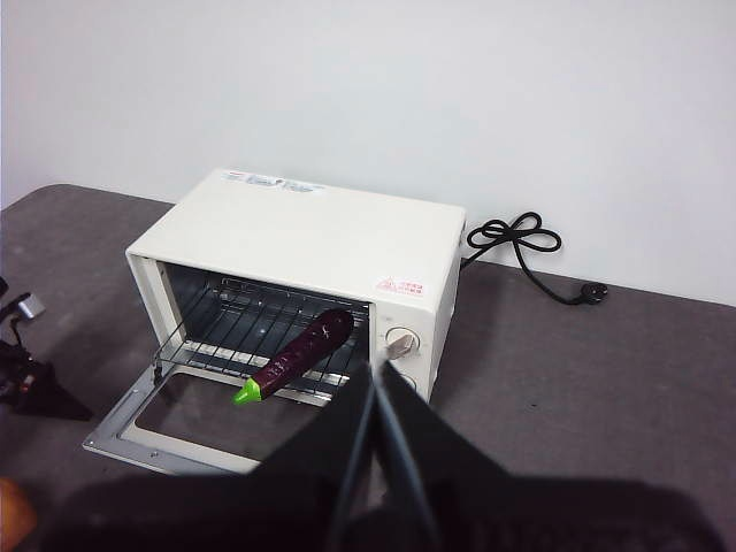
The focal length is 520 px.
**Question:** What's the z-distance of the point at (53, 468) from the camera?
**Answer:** 595mm.

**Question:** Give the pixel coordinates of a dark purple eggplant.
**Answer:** (297, 351)

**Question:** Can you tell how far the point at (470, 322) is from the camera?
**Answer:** 798mm.

